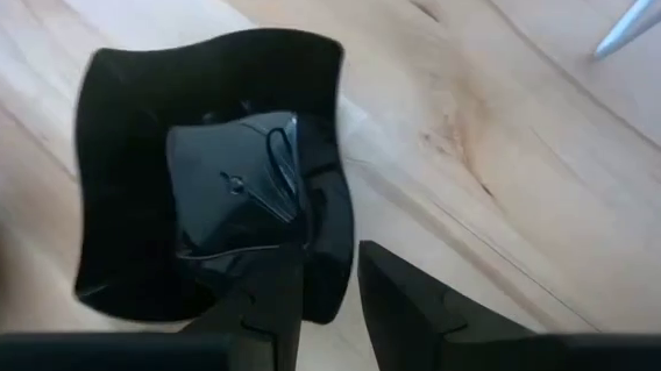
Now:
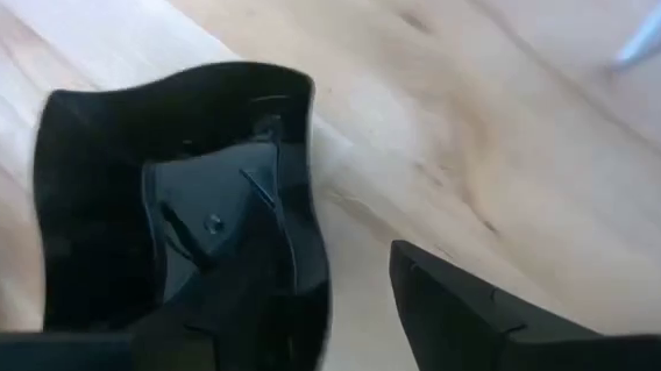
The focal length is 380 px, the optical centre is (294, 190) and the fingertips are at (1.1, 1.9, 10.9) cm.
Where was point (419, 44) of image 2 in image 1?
[428, 29]
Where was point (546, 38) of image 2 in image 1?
[540, 29]
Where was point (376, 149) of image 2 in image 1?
[387, 119]
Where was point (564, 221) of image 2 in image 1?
[554, 187]
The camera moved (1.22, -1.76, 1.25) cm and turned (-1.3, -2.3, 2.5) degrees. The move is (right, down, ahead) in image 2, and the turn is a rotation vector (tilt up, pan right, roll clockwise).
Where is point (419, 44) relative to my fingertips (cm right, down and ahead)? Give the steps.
Match in image 1: (428, 29)
Lens distortion: small
With the camera's turn undone = (428, 29) rotated by (1.3, 2.3, -2.5) degrees = (439, 10)
Parallax in y = 10 - 44 = -34 px
Pixels from centre = 10 - 190 = -180 px
Depth = (focal length × move down - pixels from centre × move ahead) / parallax = (380 × (-1.76) - (-180) × 1.25) / (-34) = (-668.8 - (-225)) / (-34) = -443.8 / (-34) = 13.1 cm
Right of the camera = (x - centre x) × depth / focal length = (419 - 294) × 13.1 / 380 = 4.3 cm
Down from the camera = (y - centre y) × depth / focal length = (44 - 190) × 13.1 / 380 = -5.0 cm
From the fingertips = (right, down, depth) - fingertips = (4.3, -5.0, 13.1) - (1.1, 1.9, 10.9) = (3.2, -6.9, 2.2) cm
If I closed now, would that point be between the fingertips? no
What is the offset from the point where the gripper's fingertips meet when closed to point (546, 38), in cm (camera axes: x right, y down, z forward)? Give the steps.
Match in image 1: (540, 29)
Lens distortion: small
With the camera's turn undone = (540, 29) rotated by (1.3, 2.3, -2.5) degrees = (557, 3)
Parallax in y = 3 - 38 = -35 px
Pixels from centre = 3 - 190 = -187 px
Depth = (focal length × move down - pixels from centre × move ahead) / parallax = (380 × (-1.76) - (-187) × 1.25) / (-35) = (-668.8 - (-233.75)) / (-35) = -435.05 / (-35) = 12.4 cm
Right of the camera = (x - centre x) × depth / focal length = (546 - 294) × 12.4 / 380 = 8.2 cm
Down from the camera = (y - centre y) × depth / focal length = (38 - 190) × 12.4 / 380 = -5.0 cm
From the fingertips = (right, down, depth) - fingertips = (8.2, -5.0, 12.4) - (1.1, 1.9, 10.9) = (7.1, -6.9, 1.5) cm
If I closed now, would that point be between the fingertips? no
